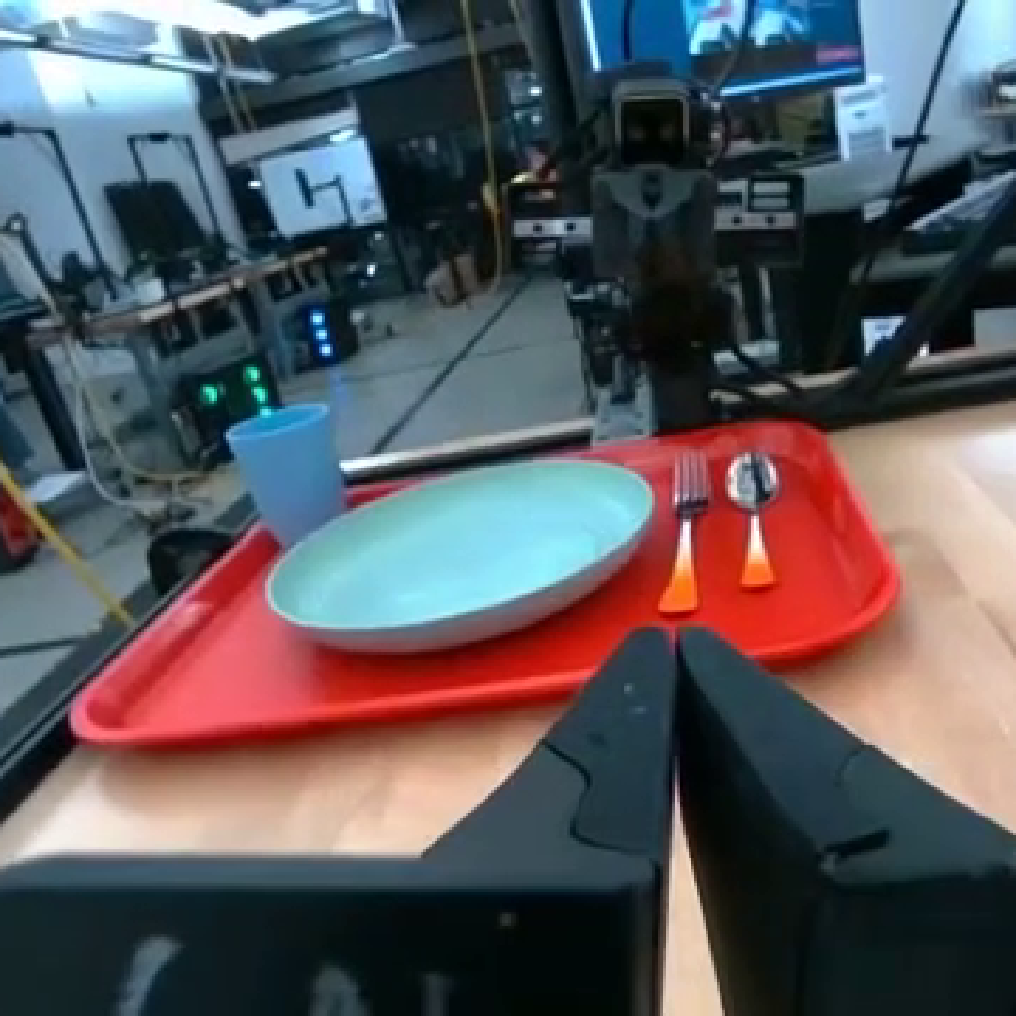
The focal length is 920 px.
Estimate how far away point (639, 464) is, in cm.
72.2
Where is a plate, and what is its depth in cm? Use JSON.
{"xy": [469, 548], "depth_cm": 63.1}
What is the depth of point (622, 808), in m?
0.064
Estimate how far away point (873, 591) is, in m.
0.449
